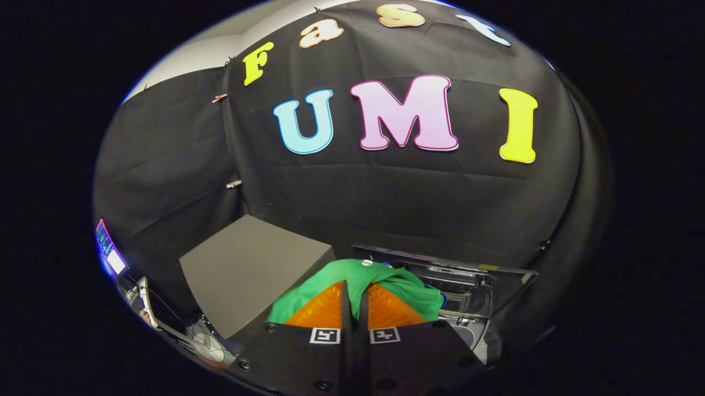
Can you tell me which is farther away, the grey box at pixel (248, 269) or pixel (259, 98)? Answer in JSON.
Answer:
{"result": "pixel (259, 98)"}
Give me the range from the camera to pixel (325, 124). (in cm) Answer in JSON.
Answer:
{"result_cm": 65.4}
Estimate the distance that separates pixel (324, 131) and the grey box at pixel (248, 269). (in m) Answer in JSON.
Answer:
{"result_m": 0.634}
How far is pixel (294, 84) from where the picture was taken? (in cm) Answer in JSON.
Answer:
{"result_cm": 58.6}
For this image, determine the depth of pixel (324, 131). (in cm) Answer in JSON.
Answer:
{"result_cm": 67.4}
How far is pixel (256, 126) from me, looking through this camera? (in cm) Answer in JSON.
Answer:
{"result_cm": 77.4}
